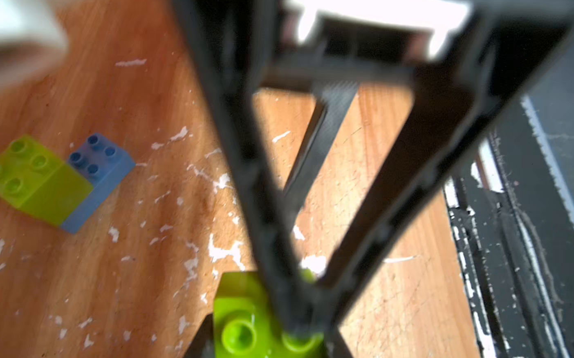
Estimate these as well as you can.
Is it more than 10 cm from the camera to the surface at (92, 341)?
yes
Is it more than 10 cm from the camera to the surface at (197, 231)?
yes
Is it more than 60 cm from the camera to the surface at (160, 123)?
no
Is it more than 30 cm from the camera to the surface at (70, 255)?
no
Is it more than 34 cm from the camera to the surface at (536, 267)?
no
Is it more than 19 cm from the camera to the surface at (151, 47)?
yes
